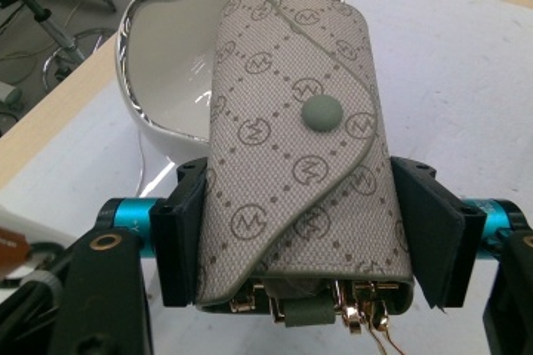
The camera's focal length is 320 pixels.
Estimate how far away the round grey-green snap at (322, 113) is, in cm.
9.4
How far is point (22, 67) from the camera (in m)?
1.29
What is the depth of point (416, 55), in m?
0.27
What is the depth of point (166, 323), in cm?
20.2
